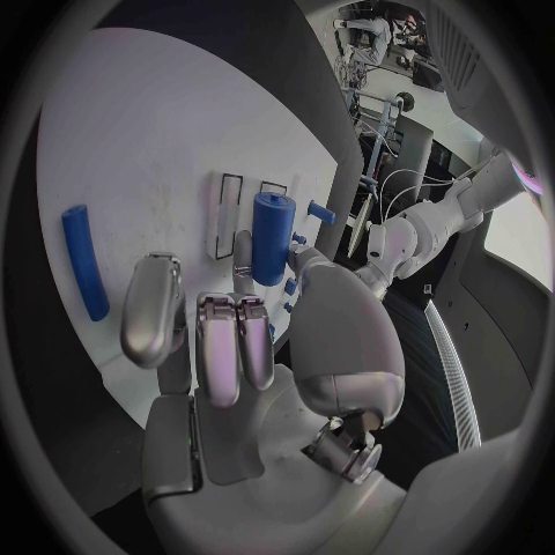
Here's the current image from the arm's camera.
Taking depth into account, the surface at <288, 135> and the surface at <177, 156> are 120 mm apart.
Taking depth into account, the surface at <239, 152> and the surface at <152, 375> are 178 mm apart.
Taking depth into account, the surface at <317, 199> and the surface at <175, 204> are 235 mm apart.
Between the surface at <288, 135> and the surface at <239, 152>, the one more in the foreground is the surface at <239, 152>.
